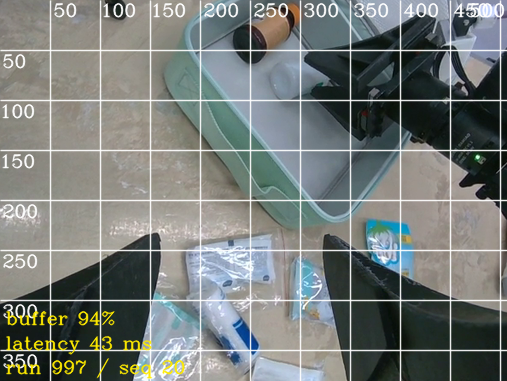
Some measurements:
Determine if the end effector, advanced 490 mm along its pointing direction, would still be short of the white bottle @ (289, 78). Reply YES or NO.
NO
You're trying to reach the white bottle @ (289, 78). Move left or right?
right
